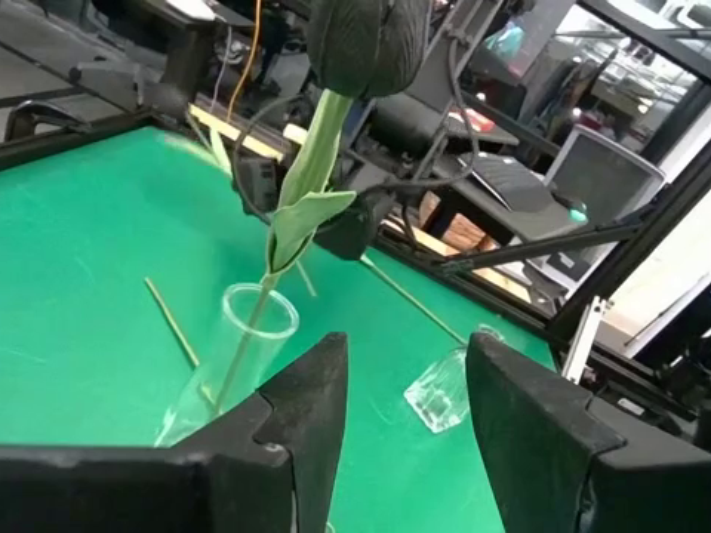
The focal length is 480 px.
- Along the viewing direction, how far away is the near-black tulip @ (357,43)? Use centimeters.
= 13.5
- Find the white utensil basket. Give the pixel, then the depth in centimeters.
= no white utensil basket in view
